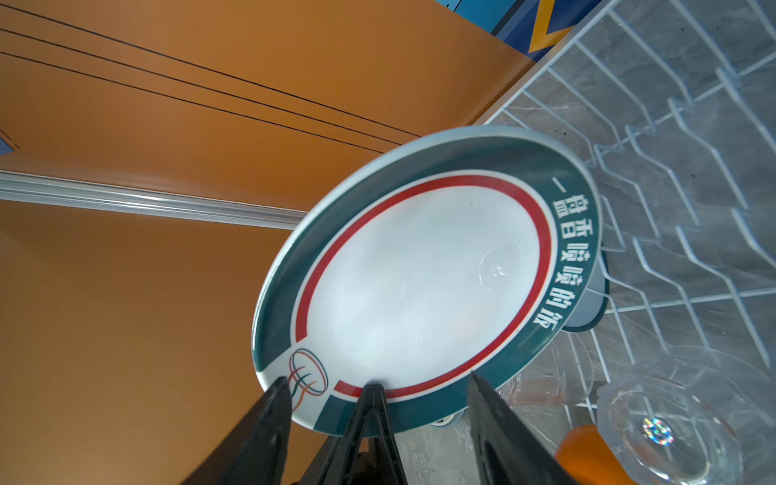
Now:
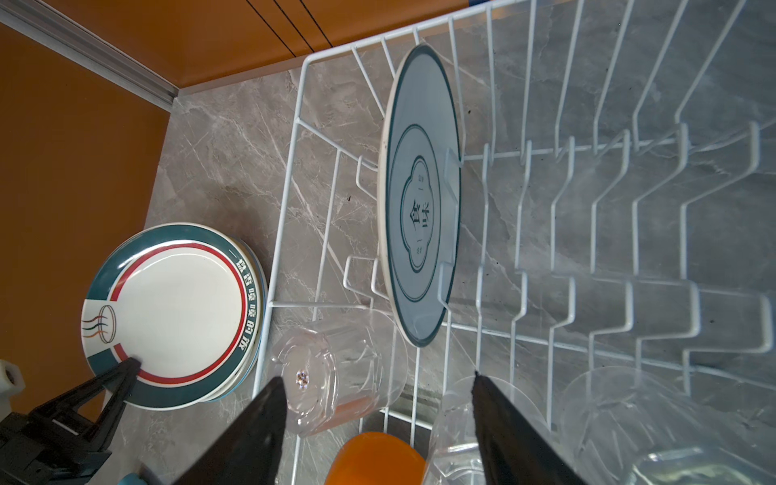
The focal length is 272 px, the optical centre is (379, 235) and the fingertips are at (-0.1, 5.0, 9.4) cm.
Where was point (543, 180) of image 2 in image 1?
[662, 150]
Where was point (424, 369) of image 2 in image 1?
[611, 360]
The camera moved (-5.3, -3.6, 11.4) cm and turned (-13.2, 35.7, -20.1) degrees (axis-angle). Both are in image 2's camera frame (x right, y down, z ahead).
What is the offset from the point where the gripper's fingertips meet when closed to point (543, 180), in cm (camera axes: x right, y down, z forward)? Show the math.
Same point in image 1: (662, 150)
Lens distortion: small
Without the rotation = (662, 150) rotated by (13.2, -35.7, 20.1) degrees = (454, 168)
Disparity in x = 454 − 543 = -89 px
Pixels from centre = 454 − 379 = 75 px
Depth = (focal length × move right − pixels from centre × move ahead) ÷ disparity = (272 × (-5.3) − 75 × 11.4) ÷ (-89) = (-1441.6 − 855) ÷ (-89) = -2296.6 ÷ (-89) = 25.8 cm
Right of the camera ≈ 15.7 cm
Down from the camera ≈ -4.8 cm
From the fingertips = (right, down, depth) − fingertips = (15.7, -4.8, 25.8) − (-0.1, 5.0, 9.4) = (15.8, -9.8, 16.4) cm
Between the fingers? no
